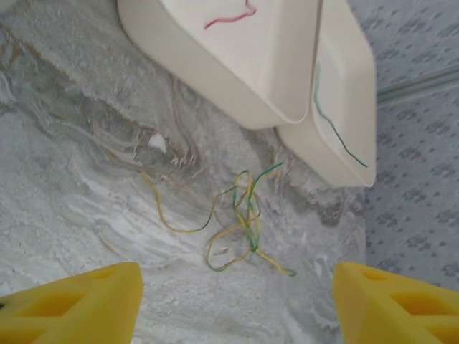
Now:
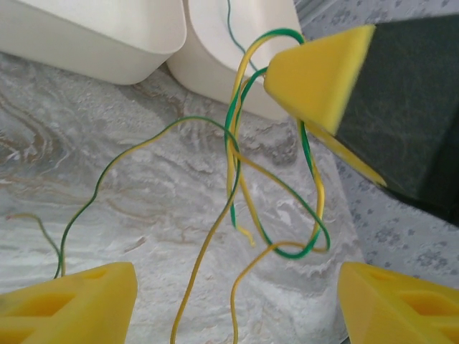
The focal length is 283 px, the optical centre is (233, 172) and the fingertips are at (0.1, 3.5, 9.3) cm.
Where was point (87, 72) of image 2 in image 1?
[231, 114]
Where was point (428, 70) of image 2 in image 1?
out of view
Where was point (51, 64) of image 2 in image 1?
[209, 100]
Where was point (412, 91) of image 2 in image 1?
out of view
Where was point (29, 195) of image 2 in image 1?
[175, 191]
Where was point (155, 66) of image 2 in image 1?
[276, 124]
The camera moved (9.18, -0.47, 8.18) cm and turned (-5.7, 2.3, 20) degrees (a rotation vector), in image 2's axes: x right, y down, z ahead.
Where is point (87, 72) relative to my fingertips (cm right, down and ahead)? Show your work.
In image 1: (231, 114)
Lens distortion: small
With the camera's turn undone = (231, 114) rotated by (5.7, -2.3, -20) degrees = (194, 91)
Shift in x = 194 - 87 = 107 px
Pixels from centre = 194 - 233 = -39 px
Depth = (focal length · move right - pixels from centre · move ahead) / shift = (283 · 9.18 - (-39) · 8.18) / 107 = (2597.94 - (-319.02)) / 107 = 2916.96 / 107 = 27.3 cm
Right of the camera ≈ -14.2 cm
Down from the camera ≈ -9.8 cm
From the fingertips = (right, down, depth) - fingertips = (-14.2, -9.8, 27.3) - (0.1, 3.5, 9.3) = (-14.3, -13.3, 18.0) cm
Between the fingers? no
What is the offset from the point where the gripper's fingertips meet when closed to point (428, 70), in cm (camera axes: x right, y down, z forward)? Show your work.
In image 1: out of view, so can't triangulate
Depth ≈ 8.2 cm
Right of the camera = (x - centre x) · depth / focal length = (428 - 233) · 8.2 / 283 = 5.7 cm
Down from the camera = (y - centre y) · depth / focal length = (70 - 172) · 8.2 / 283 = -3.0 cm
From the fingertips = (right, down, depth) - fingertips = (5.7, -3.0, 8.2) - (0.1, 3.5, 9.3) = (5.6, -6.5, -1.1) cm
Between the fingers? no
